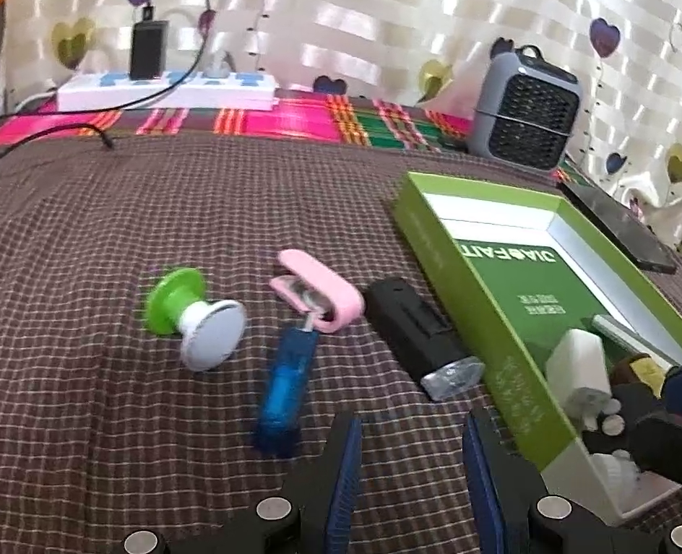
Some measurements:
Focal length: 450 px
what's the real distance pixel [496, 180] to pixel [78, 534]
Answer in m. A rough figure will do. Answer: 0.45 meters
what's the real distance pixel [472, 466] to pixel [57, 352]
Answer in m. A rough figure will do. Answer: 0.18 meters
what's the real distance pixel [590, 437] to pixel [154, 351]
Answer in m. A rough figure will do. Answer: 0.20 meters
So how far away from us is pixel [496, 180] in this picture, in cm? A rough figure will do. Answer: 43 centimeters
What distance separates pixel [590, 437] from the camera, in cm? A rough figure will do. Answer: 17 centimeters
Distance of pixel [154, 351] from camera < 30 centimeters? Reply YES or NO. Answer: YES
